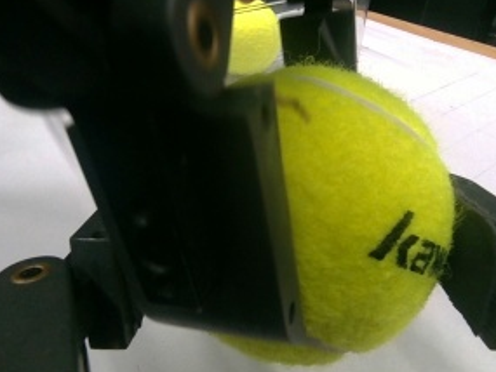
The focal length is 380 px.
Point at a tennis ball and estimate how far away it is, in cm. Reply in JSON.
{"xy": [371, 193], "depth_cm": 5.2}
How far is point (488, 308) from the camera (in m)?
0.072
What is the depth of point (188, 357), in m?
0.146
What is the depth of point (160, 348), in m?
0.148
